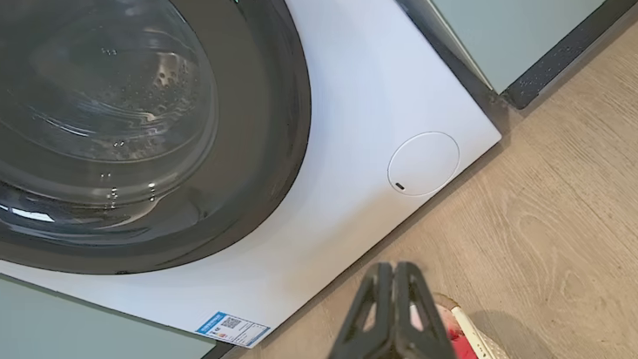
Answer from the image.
need distance pixel 594,67 to pixel 384,223
(in m) Roughly is fine. Tell me briefly.
Looks like 0.39 metres.
What is the true 3D distance from pixel 443,246 to pixel 636,91? (in m) Roughly is fine. Tell me briefly.
0.34 metres
What's the z-distance of pixel 443,246 from the camera? (in m) Roughly is fine. Tell me briefly.
Its depth is about 0.63 metres.
